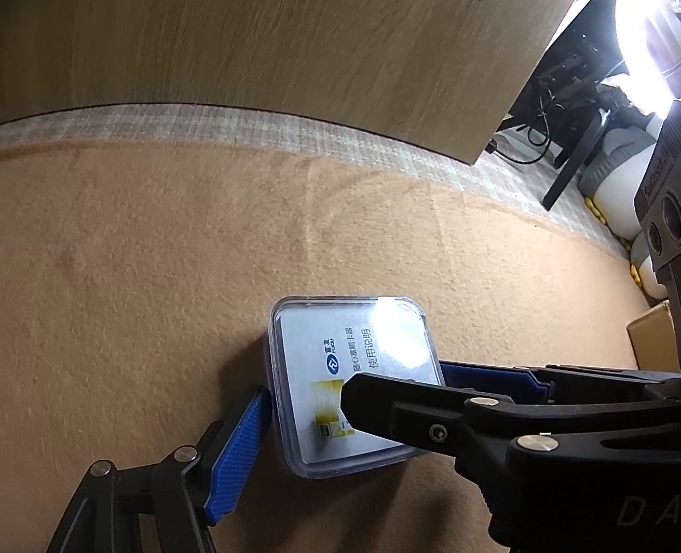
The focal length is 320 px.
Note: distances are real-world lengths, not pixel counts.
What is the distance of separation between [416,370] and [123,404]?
0.12 meters

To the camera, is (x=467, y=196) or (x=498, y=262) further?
(x=467, y=196)

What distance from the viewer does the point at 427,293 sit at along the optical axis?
18.0 cm

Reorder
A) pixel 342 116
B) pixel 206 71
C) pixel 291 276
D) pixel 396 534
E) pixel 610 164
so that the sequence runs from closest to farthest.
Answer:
pixel 396 534 → pixel 291 276 → pixel 206 71 → pixel 342 116 → pixel 610 164

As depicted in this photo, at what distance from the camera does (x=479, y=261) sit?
0.21 metres

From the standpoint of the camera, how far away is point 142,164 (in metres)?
0.16

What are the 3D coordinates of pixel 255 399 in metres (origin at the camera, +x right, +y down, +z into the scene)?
(-0.029, 0.041, 0.099)

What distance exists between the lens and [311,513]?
10.3 centimetres

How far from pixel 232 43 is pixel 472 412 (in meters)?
0.25

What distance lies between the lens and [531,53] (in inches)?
7.43

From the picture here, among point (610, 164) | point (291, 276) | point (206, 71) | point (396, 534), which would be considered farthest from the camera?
point (610, 164)

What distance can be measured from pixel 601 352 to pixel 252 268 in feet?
1.00

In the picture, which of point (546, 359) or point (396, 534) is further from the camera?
point (546, 359)

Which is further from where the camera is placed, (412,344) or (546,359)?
(546,359)

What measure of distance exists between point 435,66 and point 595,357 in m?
0.28

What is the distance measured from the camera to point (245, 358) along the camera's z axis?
129 millimetres

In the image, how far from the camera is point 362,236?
0.18 metres

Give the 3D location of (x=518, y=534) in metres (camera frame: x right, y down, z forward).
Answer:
(0.028, 0.041, 0.032)

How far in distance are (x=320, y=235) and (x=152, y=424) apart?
0.414 ft

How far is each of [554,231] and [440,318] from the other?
21.8 cm

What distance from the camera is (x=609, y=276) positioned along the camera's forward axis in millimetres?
305

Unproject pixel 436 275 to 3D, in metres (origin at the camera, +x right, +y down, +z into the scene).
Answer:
(0.059, -0.001, 0.189)

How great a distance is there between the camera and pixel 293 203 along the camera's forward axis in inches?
7.13
